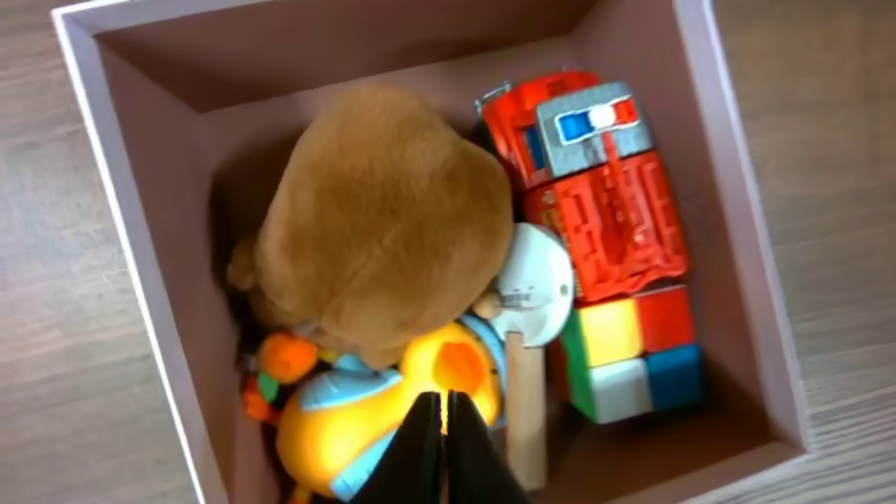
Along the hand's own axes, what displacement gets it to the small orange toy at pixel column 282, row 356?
Go 2.5 in left, 1.6 in down and 2.7 in forward.
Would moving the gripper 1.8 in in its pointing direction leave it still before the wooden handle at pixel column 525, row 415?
yes
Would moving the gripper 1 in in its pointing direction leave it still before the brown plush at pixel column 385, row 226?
yes
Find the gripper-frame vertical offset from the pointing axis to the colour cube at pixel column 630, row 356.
The gripper's vertical error to the colour cube at pixel column 630, row 356, expressed in its own frame, is 1.7 in down.
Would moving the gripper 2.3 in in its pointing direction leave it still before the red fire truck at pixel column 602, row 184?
yes
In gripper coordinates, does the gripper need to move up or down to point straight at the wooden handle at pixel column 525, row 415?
For pointing at the wooden handle at pixel column 525, row 415, the required vertical shift in the gripper's frame is down.
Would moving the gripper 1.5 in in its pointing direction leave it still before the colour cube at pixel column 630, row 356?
yes
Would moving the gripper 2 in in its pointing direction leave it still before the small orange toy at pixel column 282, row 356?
yes
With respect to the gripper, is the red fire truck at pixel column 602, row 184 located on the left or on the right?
Easy: right.
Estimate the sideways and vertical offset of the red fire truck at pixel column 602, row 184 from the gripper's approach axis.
Aligning the claw with the red fire truck at pixel column 602, row 184 in the tool frame takes 2.2 in right and 0.9 in up.
